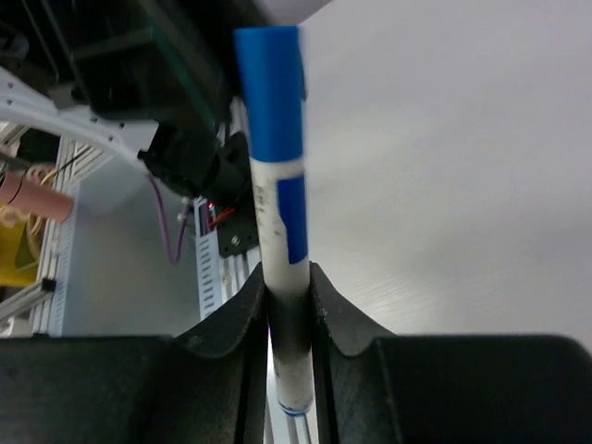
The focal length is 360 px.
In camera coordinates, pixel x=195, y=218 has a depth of 560 millimeters.
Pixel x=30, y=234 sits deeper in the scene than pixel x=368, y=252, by 443 millimeters.
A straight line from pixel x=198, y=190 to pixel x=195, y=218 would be 115 millimeters long.
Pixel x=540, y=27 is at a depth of 375 millimeters.
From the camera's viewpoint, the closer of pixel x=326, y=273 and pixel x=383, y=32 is pixel x=326, y=273.
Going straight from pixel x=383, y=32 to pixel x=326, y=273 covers 336 millimeters.
